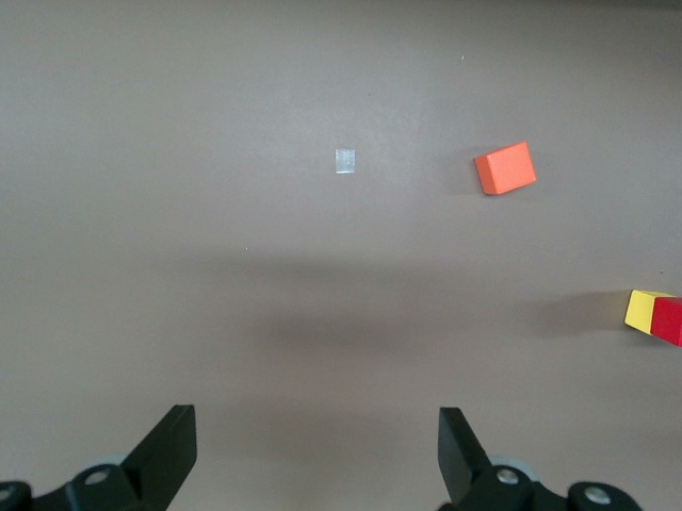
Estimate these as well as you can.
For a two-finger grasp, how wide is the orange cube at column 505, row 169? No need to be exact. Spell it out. two inches
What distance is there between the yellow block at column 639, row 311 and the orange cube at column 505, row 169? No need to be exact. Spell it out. eleven inches
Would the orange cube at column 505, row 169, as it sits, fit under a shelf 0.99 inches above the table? no
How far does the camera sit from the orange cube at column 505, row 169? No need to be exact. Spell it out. nineteen inches
